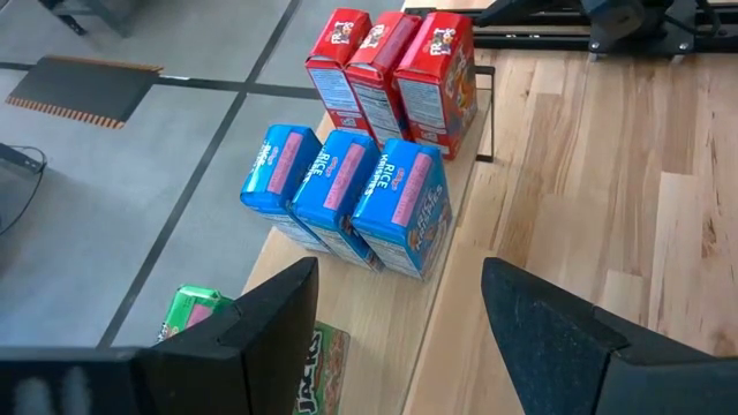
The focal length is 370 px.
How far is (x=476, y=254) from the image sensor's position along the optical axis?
1.623 ft

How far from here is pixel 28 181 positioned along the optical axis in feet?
7.715

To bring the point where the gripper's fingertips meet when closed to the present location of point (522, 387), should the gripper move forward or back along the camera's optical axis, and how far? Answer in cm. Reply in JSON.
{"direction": "back", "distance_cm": 2.5}

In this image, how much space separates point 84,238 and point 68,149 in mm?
790

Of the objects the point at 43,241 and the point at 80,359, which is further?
the point at 43,241

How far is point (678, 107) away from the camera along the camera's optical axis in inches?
19.69

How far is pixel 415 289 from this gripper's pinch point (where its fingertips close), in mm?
245

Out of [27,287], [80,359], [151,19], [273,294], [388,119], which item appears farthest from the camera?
[151,19]

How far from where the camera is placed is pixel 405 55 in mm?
309

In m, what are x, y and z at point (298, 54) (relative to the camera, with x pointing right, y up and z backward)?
(-0.424, 0.901, -2.152)

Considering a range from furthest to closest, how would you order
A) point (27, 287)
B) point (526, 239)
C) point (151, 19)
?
1. point (151, 19)
2. point (27, 287)
3. point (526, 239)

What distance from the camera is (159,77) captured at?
2.452 m

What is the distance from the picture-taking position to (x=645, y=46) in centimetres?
53.0

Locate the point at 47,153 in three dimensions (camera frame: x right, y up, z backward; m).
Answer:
(-2.133, 0.374, -2.436)

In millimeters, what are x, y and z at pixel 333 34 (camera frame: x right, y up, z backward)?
(-34, 160, -338)

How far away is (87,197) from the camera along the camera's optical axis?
213.6 centimetres

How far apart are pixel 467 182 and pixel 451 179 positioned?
0.055 ft

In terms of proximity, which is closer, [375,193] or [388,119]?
[375,193]

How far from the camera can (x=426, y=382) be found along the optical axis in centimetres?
44.6

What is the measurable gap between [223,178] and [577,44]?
5.593 feet

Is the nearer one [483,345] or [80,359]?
[80,359]

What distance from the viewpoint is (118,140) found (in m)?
2.289

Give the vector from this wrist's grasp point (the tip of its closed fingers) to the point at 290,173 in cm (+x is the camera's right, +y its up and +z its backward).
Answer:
(-7.3, 4.8, -18.1)

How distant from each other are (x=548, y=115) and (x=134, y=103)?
263.7 cm

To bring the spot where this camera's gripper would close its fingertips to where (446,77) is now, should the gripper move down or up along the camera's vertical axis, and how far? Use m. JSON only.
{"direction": "up", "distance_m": 0.128}

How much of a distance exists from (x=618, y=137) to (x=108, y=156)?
102.51 inches

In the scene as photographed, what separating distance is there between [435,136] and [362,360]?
0.725 ft
